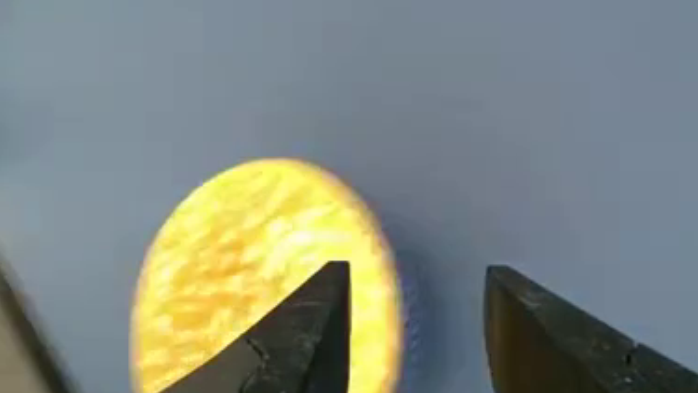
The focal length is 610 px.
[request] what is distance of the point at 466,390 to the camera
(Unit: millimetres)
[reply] approximately 234 mm
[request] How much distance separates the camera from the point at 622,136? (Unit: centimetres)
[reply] approximately 21.5 cm
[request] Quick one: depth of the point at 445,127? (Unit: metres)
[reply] approximately 0.251 m
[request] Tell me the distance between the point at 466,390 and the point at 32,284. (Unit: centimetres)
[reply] approximately 29.0 cm
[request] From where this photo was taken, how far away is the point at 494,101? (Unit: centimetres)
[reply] approximately 24.1 cm
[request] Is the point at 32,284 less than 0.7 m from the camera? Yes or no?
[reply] yes
